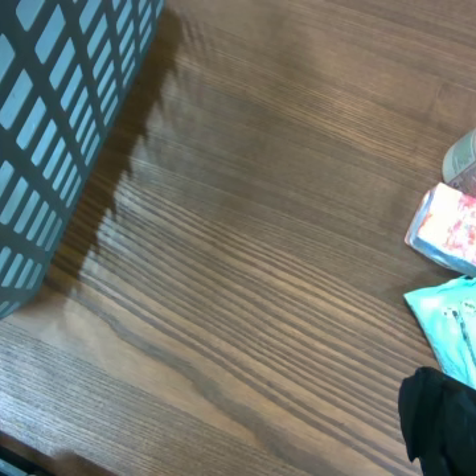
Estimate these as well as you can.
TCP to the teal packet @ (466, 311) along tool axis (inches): 8
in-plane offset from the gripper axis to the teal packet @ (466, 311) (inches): right: 8, down: 5
